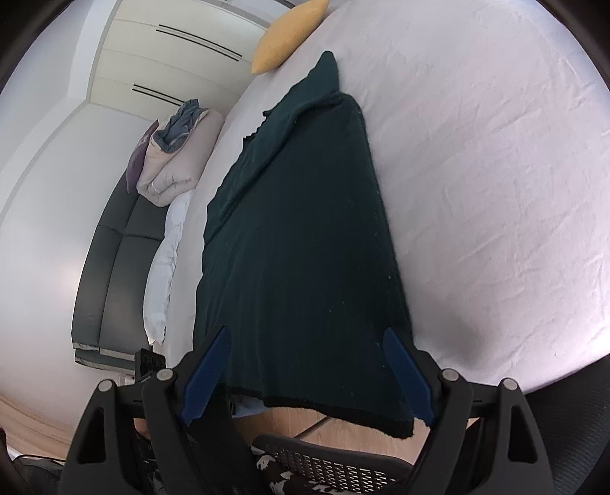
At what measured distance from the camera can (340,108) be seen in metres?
0.210

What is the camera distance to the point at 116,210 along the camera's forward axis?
4.310 ft

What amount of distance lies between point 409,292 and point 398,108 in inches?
5.88

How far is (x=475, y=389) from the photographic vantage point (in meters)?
0.060

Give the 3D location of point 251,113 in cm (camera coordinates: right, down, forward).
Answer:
(-18.8, -50.8, 66.5)

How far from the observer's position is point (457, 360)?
0.299ft

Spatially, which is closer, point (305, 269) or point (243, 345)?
point (305, 269)

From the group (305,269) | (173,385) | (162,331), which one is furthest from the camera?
(162,331)

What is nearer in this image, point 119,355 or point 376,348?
point 376,348

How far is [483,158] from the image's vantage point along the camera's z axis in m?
0.093

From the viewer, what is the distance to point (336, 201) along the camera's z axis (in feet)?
0.605

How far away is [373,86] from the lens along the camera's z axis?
18.5cm

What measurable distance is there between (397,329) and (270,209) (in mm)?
223

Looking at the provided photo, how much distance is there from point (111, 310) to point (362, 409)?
64.42 inches

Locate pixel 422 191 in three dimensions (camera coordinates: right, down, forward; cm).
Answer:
(7.0, -4.3, 12.5)

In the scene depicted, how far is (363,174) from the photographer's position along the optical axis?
16.4cm

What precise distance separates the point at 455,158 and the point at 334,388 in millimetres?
169

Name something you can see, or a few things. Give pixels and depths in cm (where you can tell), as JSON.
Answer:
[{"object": "dark sofa", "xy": [111, 259], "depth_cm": 120.1}, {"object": "mesh chair", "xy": [327, 464]}, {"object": "yellow pillow", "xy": [291, 36]}, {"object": "dark green knitted garment", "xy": [305, 228], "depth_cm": 21.0}, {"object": "white bed sheet", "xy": [495, 171], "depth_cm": 8.7}]
